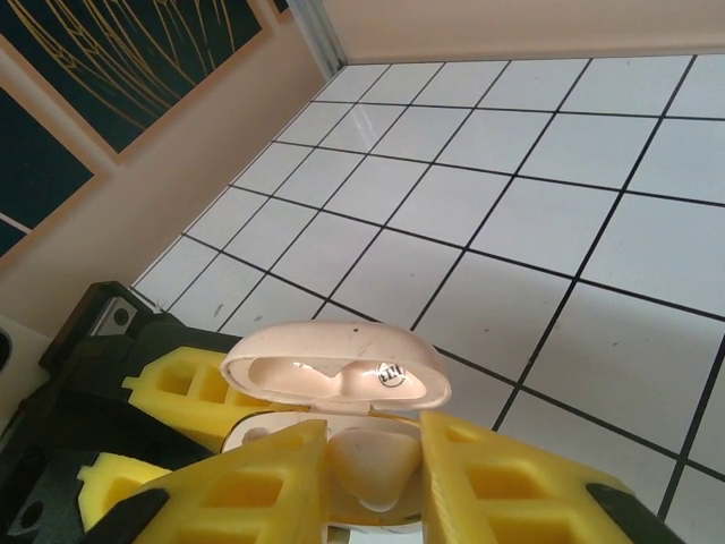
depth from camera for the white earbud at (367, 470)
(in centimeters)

Around 8.6 cm

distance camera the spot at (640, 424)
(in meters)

Around 0.272 m

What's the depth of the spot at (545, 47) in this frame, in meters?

Around 0.578 m

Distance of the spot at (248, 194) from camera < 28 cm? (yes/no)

No

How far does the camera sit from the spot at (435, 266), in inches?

Around 16.3 in

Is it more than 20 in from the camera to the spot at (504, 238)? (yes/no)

No

